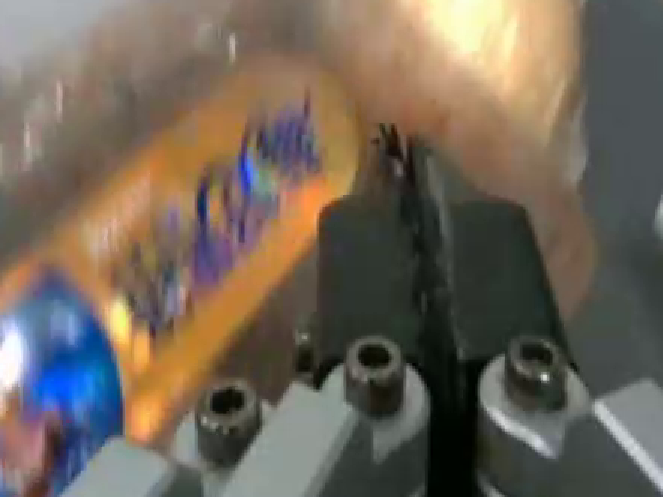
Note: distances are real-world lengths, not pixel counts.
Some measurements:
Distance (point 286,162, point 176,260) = 1.1 in.
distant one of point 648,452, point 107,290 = Point 107,290.
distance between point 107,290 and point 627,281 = 5.5 in.
